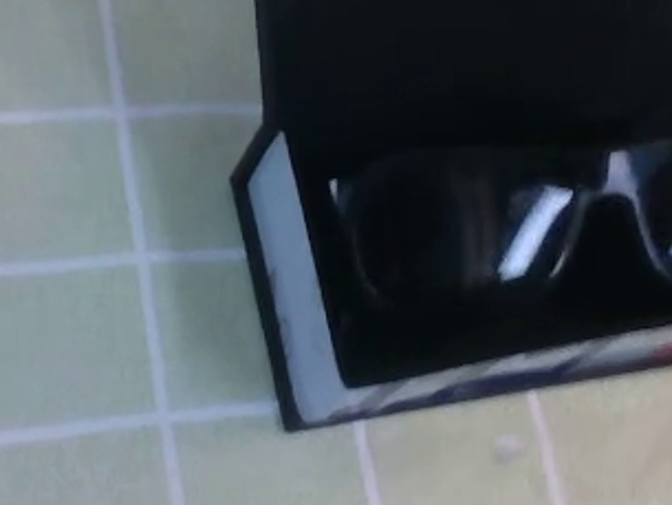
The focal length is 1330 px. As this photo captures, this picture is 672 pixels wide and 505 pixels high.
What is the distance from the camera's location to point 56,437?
0.305 metres

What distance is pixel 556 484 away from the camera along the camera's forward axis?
336 mm

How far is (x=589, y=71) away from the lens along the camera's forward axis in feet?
1.056

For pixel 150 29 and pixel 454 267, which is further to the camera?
pixel 150 29

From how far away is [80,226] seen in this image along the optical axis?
0.324 metres

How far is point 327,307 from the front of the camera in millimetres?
293

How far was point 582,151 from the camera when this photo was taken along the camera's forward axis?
32.4cm

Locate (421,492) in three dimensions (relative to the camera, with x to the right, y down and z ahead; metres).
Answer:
(0.021, 0.058, 0.325)

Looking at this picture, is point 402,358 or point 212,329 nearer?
point 402,358

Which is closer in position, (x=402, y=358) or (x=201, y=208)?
(x=402, y=358)

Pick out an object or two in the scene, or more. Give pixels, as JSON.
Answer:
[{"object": "black glasses", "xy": [490, 228]}]

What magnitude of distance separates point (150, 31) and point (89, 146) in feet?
0.125

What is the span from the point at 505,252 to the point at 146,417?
92 millimetres

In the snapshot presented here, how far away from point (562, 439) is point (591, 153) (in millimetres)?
74

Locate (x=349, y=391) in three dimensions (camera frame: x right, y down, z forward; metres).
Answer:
(0.003, 0.030, 0.292)

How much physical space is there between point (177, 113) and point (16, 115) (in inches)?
1.60

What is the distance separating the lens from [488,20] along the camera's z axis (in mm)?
313

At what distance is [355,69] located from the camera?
0.305m
